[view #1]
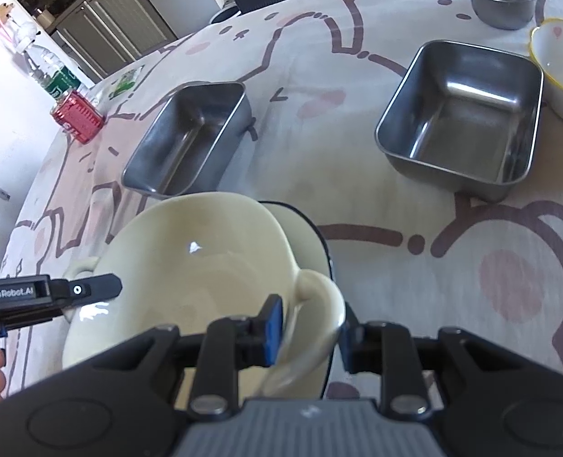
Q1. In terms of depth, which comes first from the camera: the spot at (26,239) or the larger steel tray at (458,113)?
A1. the larger steel tray at (458,113)

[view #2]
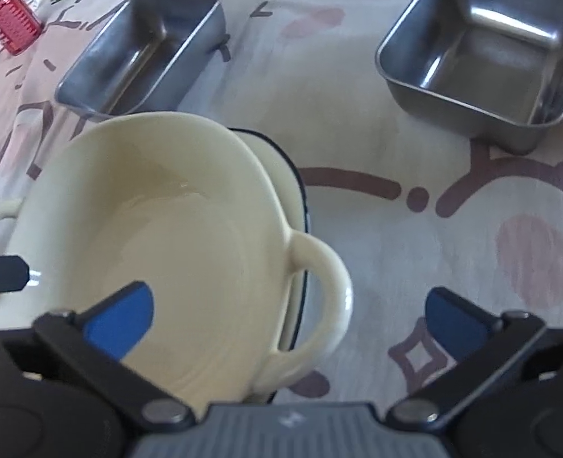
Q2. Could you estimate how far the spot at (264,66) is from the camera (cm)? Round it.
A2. 30 centimetres

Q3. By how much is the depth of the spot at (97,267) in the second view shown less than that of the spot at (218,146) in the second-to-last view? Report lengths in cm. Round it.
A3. 6 centimetres

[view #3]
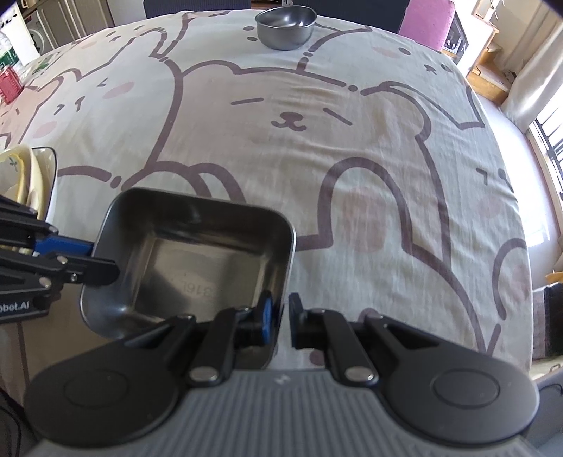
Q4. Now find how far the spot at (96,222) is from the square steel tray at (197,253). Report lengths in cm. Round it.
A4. 13 centimetres

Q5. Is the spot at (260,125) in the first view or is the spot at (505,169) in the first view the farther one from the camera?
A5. the spot at (260,125) in the first view

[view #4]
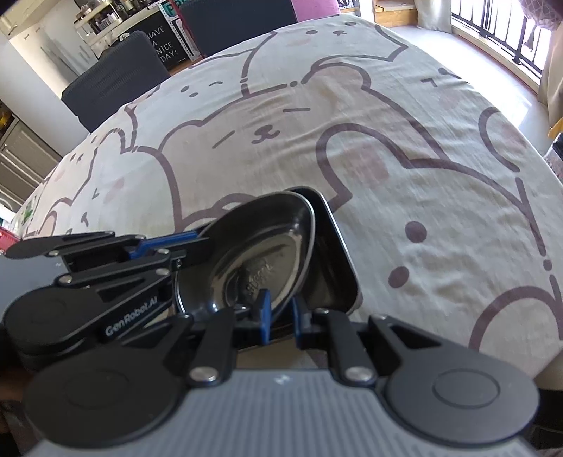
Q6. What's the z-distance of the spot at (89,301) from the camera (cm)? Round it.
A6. 8 centimetres

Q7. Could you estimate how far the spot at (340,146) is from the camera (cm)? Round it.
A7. 27 centimetres

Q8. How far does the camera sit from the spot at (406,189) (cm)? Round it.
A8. 23 centimetres

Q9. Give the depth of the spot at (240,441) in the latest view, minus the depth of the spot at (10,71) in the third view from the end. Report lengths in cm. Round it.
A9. -43 centimetres

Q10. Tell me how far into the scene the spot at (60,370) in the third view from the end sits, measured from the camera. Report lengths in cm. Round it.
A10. 7 centimetres

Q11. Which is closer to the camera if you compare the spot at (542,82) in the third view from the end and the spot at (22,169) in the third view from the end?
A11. the spot at (542,82) in the third view from the end

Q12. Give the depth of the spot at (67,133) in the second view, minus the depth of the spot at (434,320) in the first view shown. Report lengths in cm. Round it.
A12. 16 centimetres

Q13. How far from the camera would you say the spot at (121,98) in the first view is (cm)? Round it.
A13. 55 centimetres

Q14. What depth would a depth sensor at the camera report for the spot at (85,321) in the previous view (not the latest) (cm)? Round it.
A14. 13 centimetres

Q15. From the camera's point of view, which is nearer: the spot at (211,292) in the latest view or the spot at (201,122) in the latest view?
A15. the spot at (211,292) in the latest view

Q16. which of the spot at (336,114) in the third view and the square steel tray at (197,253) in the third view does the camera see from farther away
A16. the spot at (336,114) in the third view

